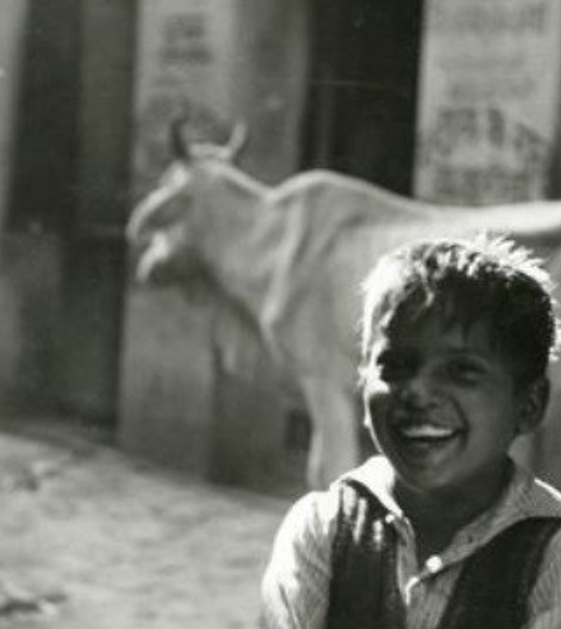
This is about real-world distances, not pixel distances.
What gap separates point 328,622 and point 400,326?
0.35m

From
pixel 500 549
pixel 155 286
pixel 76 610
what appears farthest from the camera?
pixel 155 286

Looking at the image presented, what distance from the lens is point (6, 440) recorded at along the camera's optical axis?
9.76m

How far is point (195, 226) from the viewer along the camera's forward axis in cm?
711

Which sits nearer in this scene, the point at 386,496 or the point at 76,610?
the point at 386,496

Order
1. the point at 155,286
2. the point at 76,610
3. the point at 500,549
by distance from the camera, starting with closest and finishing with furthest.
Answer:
1. the point at 500,549
2. the point at 76,610
3. the point at 155,286

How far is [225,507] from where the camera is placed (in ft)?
26.0

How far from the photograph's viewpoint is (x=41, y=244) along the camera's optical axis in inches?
407

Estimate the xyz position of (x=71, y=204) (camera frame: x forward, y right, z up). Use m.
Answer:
(10.26, -1.19, 0.63)

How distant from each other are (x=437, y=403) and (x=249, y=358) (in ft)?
19.9

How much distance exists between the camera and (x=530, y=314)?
2031 millimetres

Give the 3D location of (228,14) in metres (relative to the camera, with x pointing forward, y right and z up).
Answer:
(8.31, -0.24, 1.37)

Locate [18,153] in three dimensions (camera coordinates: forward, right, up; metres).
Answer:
(10.20, -1.48, 0.91)

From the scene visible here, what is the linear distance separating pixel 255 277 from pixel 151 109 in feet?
6.94

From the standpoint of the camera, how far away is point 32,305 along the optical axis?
10.4m

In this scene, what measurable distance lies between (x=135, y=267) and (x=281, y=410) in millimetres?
1071

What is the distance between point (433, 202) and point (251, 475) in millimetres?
2132

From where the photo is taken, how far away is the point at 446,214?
618 centimetres

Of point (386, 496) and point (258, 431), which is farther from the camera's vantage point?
point (258, 431)

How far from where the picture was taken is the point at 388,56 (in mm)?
8116

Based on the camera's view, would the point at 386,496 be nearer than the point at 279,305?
Yes

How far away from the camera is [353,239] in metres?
6.49

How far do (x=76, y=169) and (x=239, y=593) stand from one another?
14.3 feet
